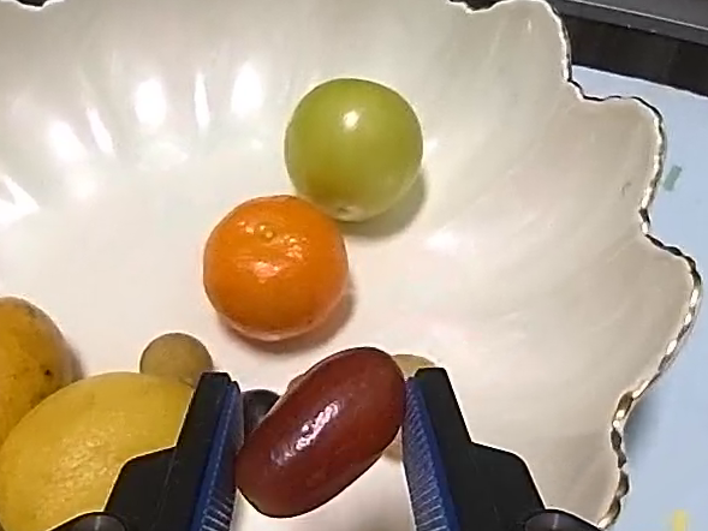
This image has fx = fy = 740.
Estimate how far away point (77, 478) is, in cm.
15.3
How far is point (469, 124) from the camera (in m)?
0.266
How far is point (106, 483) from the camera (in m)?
0.152
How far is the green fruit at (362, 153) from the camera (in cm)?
24.3
